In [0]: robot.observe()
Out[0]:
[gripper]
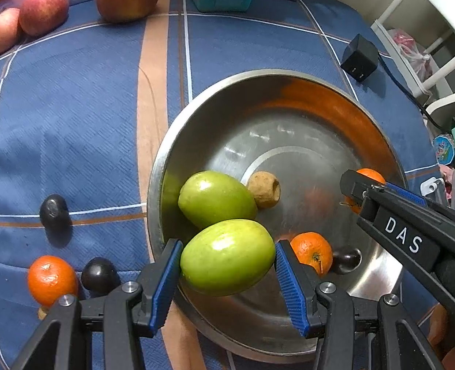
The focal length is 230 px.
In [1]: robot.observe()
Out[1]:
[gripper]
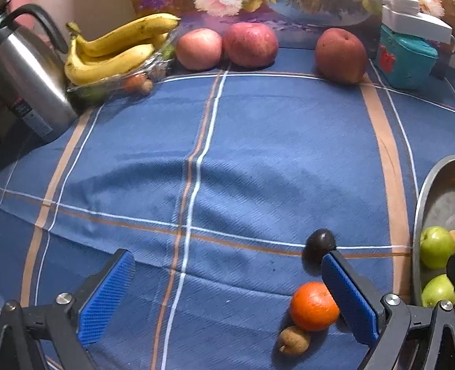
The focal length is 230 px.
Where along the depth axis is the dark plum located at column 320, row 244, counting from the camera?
0.165 m.
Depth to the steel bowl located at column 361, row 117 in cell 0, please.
0.186 m.
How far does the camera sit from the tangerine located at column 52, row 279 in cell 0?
0.103 m.
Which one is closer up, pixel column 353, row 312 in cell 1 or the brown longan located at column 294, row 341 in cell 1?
Pixel column 353, row 312 in cell 1.
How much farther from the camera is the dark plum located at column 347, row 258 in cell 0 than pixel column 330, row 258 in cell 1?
0.057 m.
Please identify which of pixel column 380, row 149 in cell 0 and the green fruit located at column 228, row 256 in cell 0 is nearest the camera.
The green fruit located at column 228, row 256 in cell 0.
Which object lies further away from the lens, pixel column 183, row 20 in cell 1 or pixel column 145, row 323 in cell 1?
Pixel column 183, row 20 in cell 1.
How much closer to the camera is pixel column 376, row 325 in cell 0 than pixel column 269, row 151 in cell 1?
0.167 m.
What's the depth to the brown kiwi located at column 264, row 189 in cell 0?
0.154 m.
